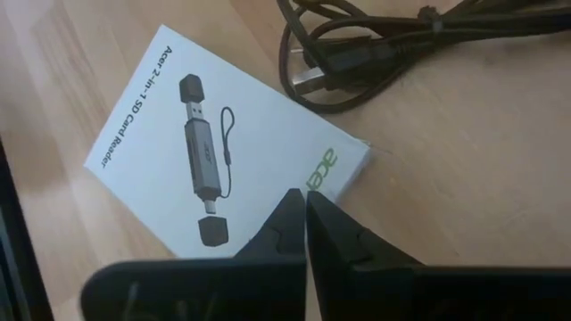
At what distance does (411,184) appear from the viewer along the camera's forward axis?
0.372 feet

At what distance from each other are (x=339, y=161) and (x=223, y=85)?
62 mm

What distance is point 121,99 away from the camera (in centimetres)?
14.8

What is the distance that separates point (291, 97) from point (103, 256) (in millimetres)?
136

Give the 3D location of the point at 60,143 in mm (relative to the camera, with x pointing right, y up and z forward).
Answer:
(-147, 12, 189)

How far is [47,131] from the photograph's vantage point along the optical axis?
0.195 m

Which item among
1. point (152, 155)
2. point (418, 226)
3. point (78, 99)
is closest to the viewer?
point (418, 226)

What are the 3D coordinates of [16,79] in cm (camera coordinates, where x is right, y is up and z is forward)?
(-20.2, 6.1, 21.7)

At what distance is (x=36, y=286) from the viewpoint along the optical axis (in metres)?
0.176

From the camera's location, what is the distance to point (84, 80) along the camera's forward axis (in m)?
0.189

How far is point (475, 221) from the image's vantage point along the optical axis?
0.104m

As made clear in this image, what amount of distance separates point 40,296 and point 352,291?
0.205 metres

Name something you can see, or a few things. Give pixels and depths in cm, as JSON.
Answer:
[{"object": "green logo", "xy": [323, 165], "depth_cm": 11.1}, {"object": "white printed packet", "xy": [178, 116], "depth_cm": 13.5}]

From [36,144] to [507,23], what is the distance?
0.886 feet

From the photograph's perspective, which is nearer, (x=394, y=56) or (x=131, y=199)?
(x=394, y=56)

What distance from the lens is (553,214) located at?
97 millimetres

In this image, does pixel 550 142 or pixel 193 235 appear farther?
pixel 193 235

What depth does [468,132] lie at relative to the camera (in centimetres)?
10.9
